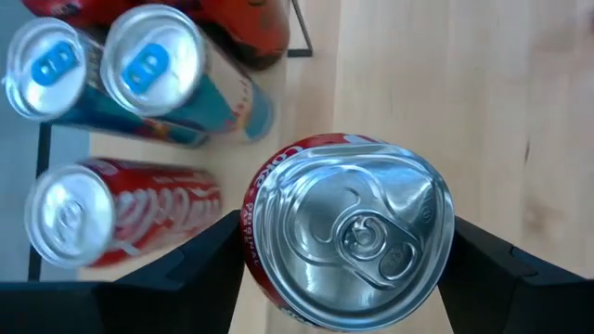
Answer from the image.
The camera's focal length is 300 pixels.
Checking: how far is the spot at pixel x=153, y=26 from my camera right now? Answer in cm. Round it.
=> roughly 14 centimeters
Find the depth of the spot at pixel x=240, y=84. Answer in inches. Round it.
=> roughly 7 inches
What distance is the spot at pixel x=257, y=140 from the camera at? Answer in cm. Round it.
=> roughly 27 centimeters
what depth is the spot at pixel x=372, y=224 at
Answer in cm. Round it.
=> roughly 8 centimeters
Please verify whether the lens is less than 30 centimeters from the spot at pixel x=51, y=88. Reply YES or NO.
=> YES
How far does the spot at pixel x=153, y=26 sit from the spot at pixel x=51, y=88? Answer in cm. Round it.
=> roughly 6 centimeters
